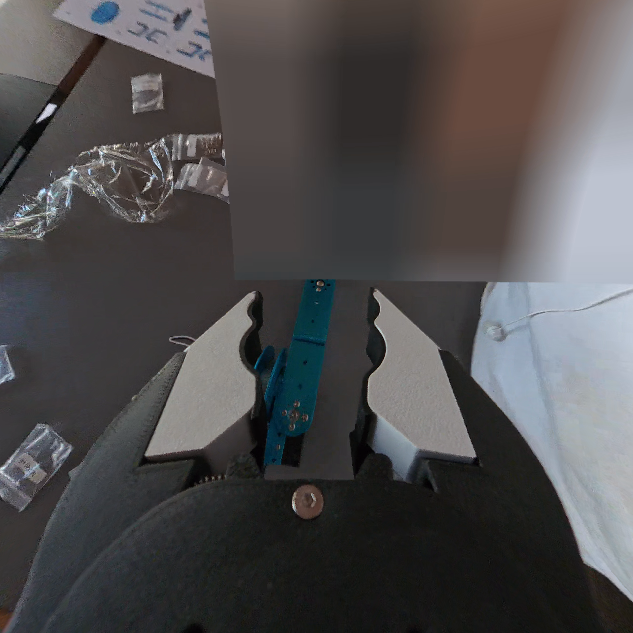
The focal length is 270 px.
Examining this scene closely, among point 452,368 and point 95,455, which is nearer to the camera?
point 95,455

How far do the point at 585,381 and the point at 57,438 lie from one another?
1.433 ft

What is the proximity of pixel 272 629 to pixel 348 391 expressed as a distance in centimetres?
23.2

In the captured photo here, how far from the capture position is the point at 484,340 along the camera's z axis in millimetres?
268

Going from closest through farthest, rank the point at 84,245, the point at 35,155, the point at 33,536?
the point at 33,536
the point at 84,245
the point at 35,155

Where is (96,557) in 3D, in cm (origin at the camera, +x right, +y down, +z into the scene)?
(-3.8, 4.2, 4.6)

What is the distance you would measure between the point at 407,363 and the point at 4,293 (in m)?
0.403

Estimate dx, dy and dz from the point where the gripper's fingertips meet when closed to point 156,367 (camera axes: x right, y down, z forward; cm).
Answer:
(-15.8, 6.5, 11.0)

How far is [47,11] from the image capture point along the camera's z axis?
399mm

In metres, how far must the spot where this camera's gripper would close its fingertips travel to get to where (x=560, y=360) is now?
0.204

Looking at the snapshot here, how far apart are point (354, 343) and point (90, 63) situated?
0.540 meters

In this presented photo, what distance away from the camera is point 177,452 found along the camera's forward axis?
0.062m

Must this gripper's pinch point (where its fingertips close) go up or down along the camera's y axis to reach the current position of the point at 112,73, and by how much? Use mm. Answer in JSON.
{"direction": "up", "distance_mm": 325}

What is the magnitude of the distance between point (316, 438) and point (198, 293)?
19.3 cm

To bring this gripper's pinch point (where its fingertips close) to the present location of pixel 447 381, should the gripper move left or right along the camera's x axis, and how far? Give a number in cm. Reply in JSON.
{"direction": "right", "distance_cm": 4.0}

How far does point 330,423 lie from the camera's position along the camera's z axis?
0.837 ft

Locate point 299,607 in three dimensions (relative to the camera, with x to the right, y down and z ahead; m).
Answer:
(-0.003, 0.042, 0.039)

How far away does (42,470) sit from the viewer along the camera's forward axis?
0.766 feet

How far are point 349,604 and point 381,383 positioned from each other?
48 mm

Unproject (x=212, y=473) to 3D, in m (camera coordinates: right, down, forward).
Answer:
(-0.026, 0.039, 0.067)

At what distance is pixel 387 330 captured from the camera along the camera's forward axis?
0.332 feet

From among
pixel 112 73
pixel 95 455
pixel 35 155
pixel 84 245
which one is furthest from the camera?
pixel 112 73

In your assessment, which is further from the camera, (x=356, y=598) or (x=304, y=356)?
(x=304, y=356)

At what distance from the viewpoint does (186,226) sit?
30.8cm

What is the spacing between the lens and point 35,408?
0.813 ft

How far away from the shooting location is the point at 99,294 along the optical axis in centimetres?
28.0

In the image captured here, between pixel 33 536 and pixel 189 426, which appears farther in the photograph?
pixel 33 536
